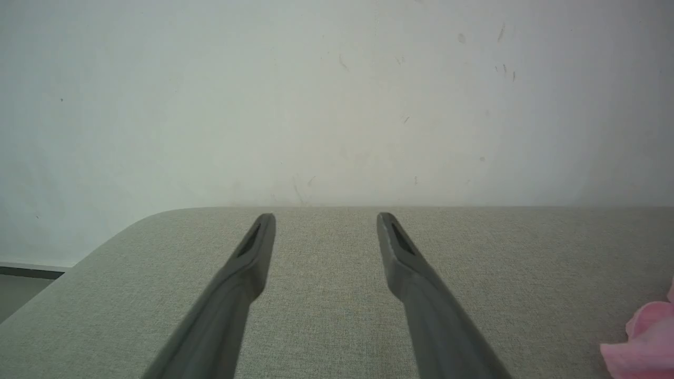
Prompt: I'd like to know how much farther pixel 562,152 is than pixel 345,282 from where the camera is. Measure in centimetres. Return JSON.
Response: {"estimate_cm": 22.5}

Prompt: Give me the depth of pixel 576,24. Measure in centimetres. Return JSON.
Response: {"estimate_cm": 39.3}

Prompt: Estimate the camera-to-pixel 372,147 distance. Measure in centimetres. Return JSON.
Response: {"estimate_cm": 53.1}

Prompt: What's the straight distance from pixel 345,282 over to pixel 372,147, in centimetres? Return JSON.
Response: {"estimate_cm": 32.6}

